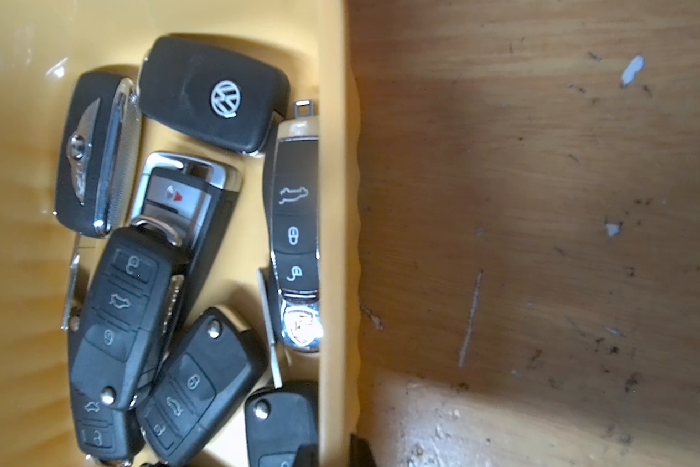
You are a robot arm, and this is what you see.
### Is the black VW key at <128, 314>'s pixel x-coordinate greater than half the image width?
no

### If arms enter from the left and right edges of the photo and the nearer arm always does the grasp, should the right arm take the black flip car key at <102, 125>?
no

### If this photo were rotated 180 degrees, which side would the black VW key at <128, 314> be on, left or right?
right

